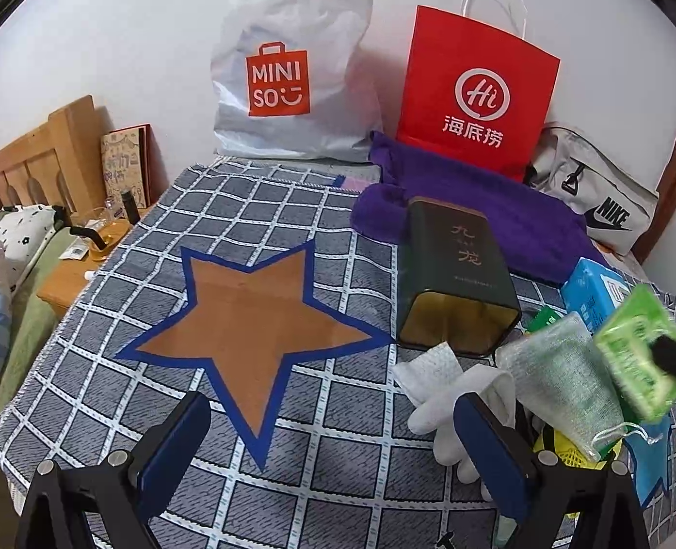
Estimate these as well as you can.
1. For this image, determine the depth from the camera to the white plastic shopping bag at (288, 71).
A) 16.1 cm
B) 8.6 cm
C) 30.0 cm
C) 30.0 cm
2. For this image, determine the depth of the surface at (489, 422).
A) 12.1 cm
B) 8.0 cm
B) 8.0 cm
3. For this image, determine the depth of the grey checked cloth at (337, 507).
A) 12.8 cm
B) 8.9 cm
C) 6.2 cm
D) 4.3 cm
A) 12.8 cm
